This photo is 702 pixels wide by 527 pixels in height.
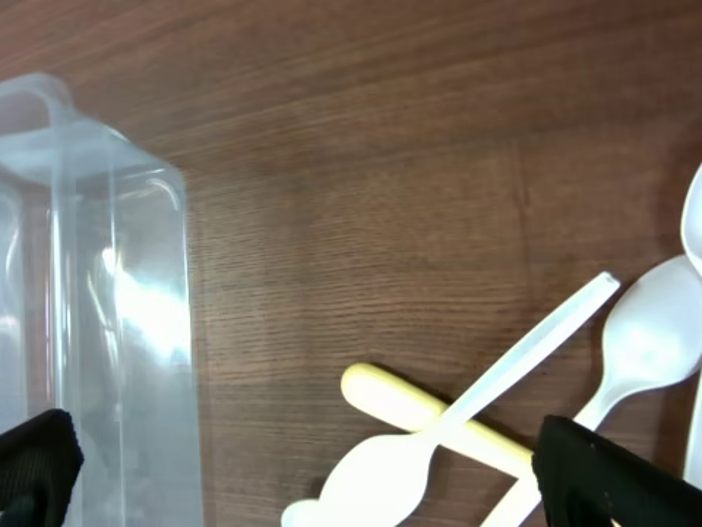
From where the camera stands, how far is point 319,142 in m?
0.254

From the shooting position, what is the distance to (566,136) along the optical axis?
0.221m

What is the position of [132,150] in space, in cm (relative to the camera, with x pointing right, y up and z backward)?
(-12.1, 6.3, -25.1)

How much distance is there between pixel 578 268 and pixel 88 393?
28.2 centimetres

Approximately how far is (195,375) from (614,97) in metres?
0.249

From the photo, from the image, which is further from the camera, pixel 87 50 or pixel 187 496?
pixel 87 50

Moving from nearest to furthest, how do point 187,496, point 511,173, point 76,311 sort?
point 511,173 < point 187,496 < point 76,311

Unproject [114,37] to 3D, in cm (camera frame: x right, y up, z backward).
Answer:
(-15.9, 15.2, -30.3)

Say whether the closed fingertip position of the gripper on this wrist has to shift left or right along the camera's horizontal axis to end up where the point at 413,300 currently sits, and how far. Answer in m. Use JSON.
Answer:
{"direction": "right", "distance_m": 0.039}

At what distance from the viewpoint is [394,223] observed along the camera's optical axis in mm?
239

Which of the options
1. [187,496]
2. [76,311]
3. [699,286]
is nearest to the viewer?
[699,286]

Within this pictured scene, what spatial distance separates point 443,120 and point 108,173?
19.7 cm

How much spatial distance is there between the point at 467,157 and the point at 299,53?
111 millimetres

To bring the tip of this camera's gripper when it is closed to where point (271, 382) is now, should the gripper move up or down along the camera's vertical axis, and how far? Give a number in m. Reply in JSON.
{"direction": "down", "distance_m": 0.029}

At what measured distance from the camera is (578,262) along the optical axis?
0.707 feet

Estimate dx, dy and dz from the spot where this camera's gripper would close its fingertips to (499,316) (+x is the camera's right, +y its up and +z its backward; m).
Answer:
(0.076, 0.010, -0.128)

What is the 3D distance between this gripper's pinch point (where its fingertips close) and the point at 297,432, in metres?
0.159

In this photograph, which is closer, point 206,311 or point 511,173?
point 511,173

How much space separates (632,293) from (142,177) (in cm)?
26.1

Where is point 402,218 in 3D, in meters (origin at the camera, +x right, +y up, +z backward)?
(0.025, 0.022, -0.238)

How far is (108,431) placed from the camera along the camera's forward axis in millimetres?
275

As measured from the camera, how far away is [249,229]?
262 millimetres

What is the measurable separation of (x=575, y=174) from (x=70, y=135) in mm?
241

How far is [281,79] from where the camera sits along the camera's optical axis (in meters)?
0.264

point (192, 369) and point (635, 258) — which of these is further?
point (192, 369)

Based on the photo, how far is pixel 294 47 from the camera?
0.264 metres

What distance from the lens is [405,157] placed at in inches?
9.47
